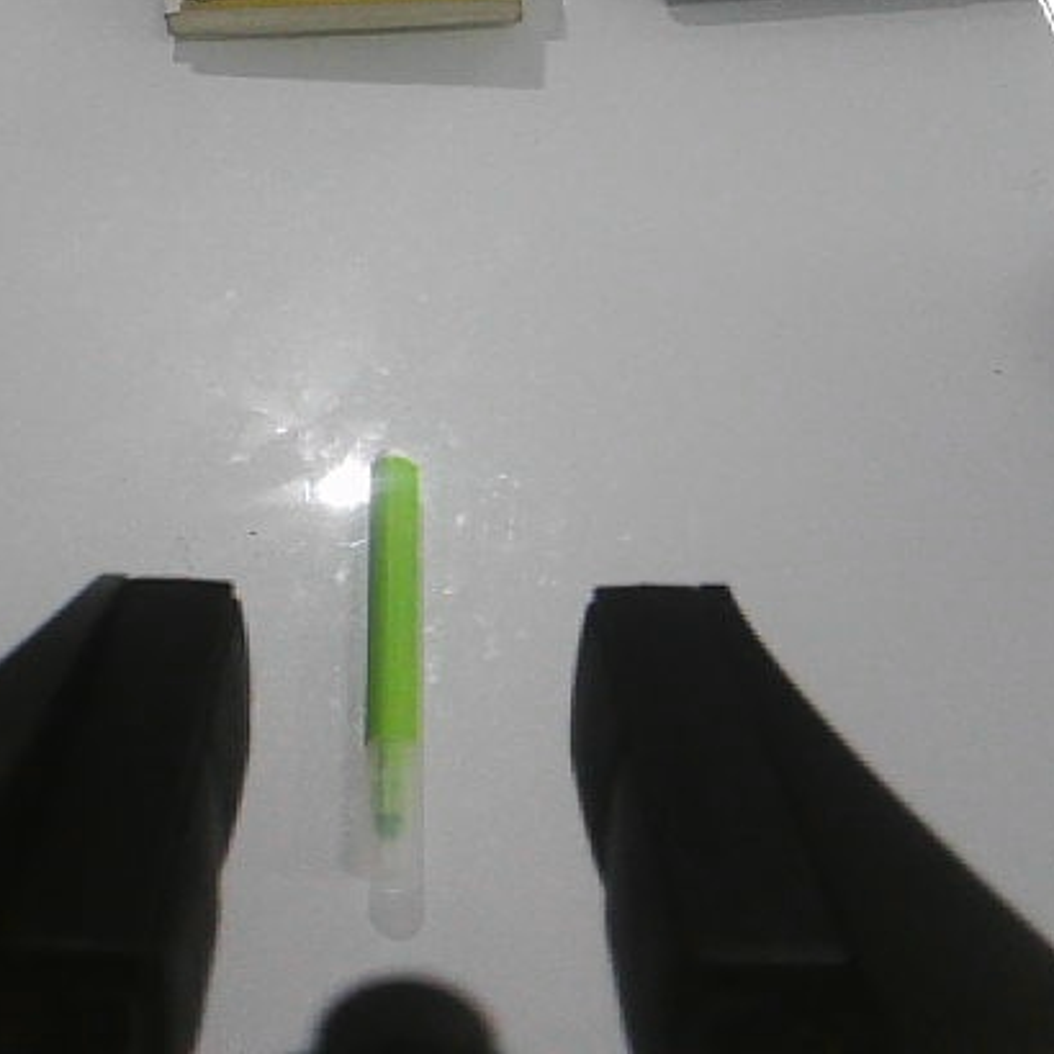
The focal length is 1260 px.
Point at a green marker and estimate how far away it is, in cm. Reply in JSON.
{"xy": [397, 494], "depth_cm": 40.1}
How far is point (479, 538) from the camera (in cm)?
40.6
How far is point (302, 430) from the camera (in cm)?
43.3
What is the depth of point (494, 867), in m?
0.35
